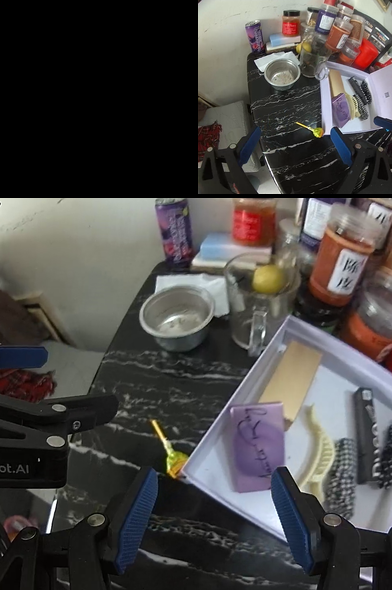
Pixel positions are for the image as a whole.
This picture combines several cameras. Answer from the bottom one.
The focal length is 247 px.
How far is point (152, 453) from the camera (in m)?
0.279
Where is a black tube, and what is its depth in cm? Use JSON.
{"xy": [369, 433], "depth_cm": 24.6}
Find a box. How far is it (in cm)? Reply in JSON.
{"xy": [360, 361], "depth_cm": 26.2}
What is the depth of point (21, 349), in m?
0.146
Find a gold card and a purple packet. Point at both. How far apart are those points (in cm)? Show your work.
Gold card: at (294, 375), depth: about 26.5 cm
Purple packet: at (258, 447), depth: about 23.5 cm
Offset across the image: about 8.8 cm
Depth offset = 26.5 - 23.5 = 3.0 cm
Distance = sqrt(offset across the image^2 + depth offset^2) = sqrt(8.8^2 + 3.0^2) = 9.3 cm
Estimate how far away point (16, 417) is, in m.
0.080
